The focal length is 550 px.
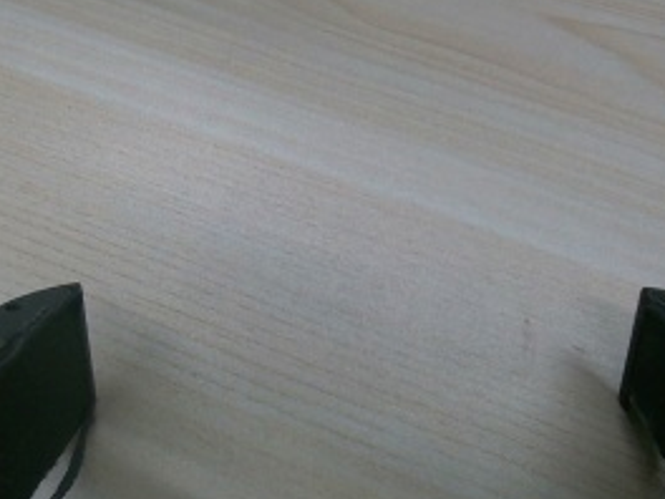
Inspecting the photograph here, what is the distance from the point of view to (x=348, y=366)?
0.10 metres

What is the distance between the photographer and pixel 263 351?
0.330 feet

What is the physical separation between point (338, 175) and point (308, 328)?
0.119 feet

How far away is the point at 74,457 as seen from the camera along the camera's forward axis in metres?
0.09

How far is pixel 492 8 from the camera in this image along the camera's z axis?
5.87 inches

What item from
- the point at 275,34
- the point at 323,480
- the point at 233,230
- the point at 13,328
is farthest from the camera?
the point at 275,34

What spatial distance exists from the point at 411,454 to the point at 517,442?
19mm

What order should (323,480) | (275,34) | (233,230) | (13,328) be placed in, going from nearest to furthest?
(13,328) < (323,480) < (233,230) < (275,34)

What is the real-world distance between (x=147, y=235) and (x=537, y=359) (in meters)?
0.08

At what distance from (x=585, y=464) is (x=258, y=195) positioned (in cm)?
8.0

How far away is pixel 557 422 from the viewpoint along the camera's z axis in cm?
9.7

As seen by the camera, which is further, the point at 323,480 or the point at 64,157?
the point at 64,157

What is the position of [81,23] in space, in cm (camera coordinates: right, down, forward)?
(-6.6, -5.9, 14.1)

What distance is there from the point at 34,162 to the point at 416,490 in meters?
0.10

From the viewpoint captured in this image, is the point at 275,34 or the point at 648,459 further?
the point at 275,34

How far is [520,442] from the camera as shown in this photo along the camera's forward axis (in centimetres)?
9.5

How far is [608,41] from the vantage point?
145 millimetres

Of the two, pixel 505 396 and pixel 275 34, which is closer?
pixel 505 396

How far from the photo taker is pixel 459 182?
0.397 ft

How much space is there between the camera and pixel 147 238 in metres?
0.11

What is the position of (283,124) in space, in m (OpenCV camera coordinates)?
(-0.011, -0.029, 0.127)

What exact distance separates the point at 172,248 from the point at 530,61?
0.10 metres

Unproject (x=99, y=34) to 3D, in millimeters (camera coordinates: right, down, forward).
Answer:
(-60, -55, 139)
